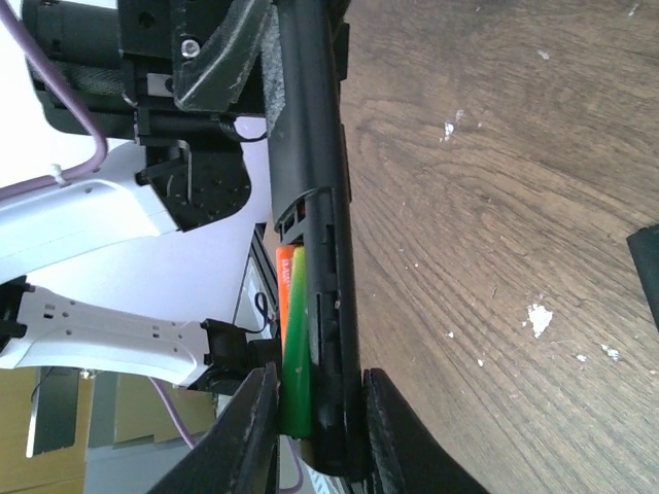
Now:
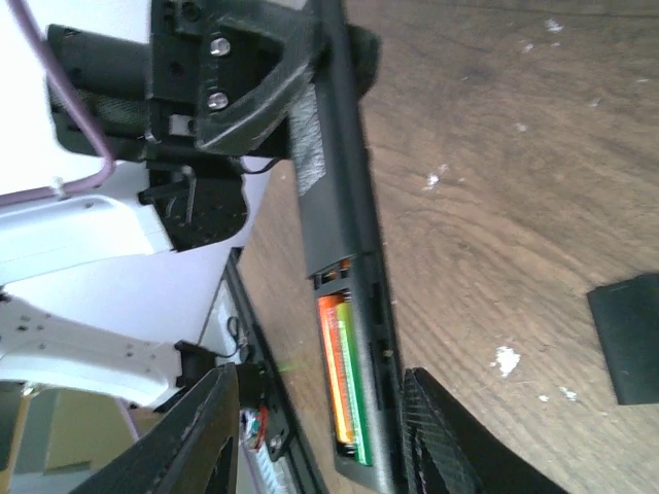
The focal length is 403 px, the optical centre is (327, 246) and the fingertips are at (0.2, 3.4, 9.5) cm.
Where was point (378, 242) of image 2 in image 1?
[339, 177]
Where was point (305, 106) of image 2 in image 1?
[270, 35]
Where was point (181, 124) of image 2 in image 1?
[158, 83]
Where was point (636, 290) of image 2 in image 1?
out of view
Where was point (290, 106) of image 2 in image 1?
[259, 39]
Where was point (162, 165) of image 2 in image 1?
[156, 140]
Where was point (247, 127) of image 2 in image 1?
[219, 71]
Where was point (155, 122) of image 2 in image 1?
[130, 83]
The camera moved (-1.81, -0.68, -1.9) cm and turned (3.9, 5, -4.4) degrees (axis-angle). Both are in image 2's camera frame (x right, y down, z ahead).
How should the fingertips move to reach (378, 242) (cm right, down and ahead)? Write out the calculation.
In image 1: (339, 177)
Lens distortion: small
Corrected for the turn = (339, 177) rotated by (-3.9, -5, 4.4) degrees = (308, 205)
Shift in x = 308 - 378 = -70 px
Pixels from centre = 308 - 327 = -19 px
Depth = (focal length · move right - pixels from centre · move ahead) / shift = (403 · (-1.81) - (-19) · (-1.9)) / (-70) = (-729.43 - 36.1) / (-70) = -765.53 / (-70) = 10.9 cm
Right of the camera = (x - centre x) · depth / focal length = (378 - 327) · 10.9 / 403 = 1.4 cm
Down from the camera = (y - centre y) · depth / focal length = (242 - 246) · 10.9 / 403 = -0.1 cm
From the fingertips = (right, down, depth) - fingertips = (1.4, -0.1, 10.9) - (0.2, 3.4, 9.5) = (1.2, -3.5, 1.4) cm
Would closing now pinch that exact spot? no
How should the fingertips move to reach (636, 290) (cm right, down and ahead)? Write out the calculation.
In image 1: out of view, so can't triangulate
Depth ≈ 21.0 cm
Right of the camera ≈ 16.3 cm
Down from the camera ≈ 2.3 cm
From the fingertips = (right, down, depth) - fingertips = (16.3, 2.3, 21.0) - (0.2, 3.4, 9.5) = (16.1, -1.1, 11.5) cm
Would closing now pinch that exact spot? no
